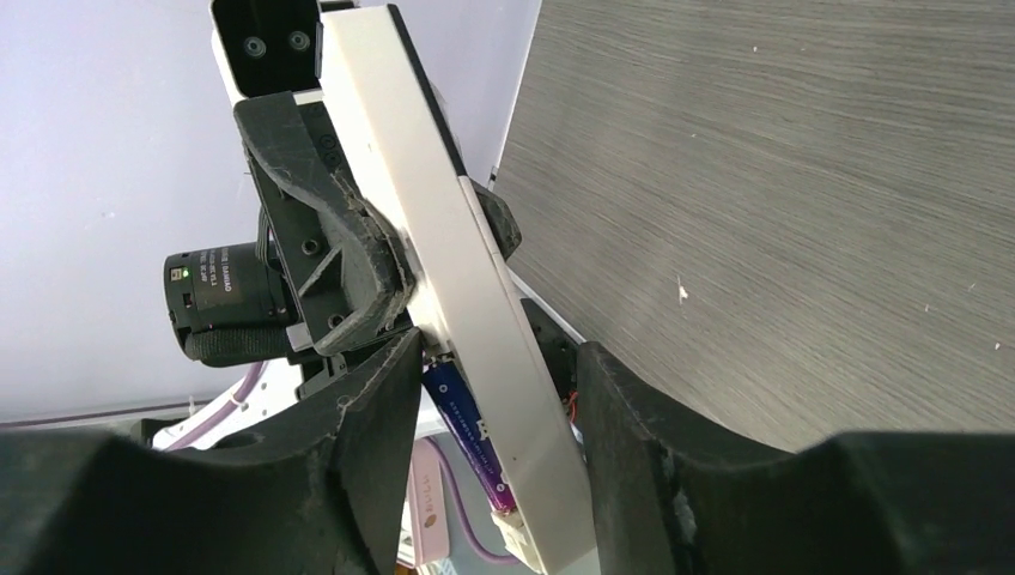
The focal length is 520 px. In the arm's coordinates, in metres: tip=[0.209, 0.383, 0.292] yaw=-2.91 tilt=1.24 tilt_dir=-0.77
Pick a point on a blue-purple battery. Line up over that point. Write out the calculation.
Blue-purple battery: at (445, 386)
Where the gripper would land: (904, 329)
Offset right in the picture ≈ 0.006 m, ignoring height (the point only appears left of the landing spot because of the viewpoint)
Offset up in the picture ≈ -0.009 m
Picture right, in the arm's axes = (cos(yaw), sin(yaw)) = (cos(-2.91), sin(-2.91)) = (-0.973, -0.230)
Picture up, in the arm's axes = (-sin(yaw), cos(yaw)) = (0.230, -0.973)
Move = offset right × picture right + offset up × picture up = 0.006 × (-0.973, -0.230) + (-0.009) × (0.230, -0.973) = (-0.008, 0.007) m
Goal = tip + move = (0.209, 0.383) + (-0.008, 0.007) = (0.201, 0.390) m
Length of the move = √((-0.008)² + 0.007²) = 0.011 m
Lined up before the move (within 0.02 m)? 0.011 < 0.02, so yes
